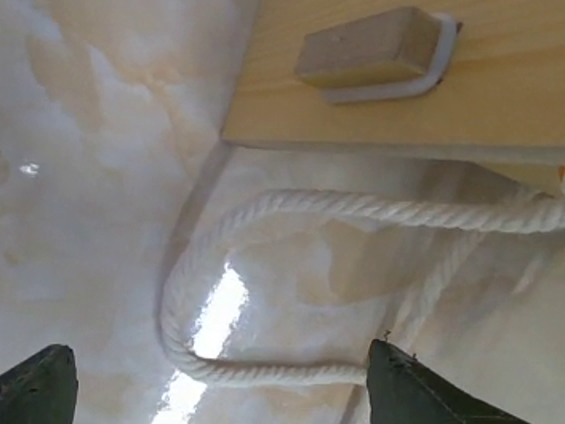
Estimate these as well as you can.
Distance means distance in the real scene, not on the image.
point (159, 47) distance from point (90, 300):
7.6 cm.
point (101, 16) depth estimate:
17.3 cm.
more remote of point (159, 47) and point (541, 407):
Point (159, 47).
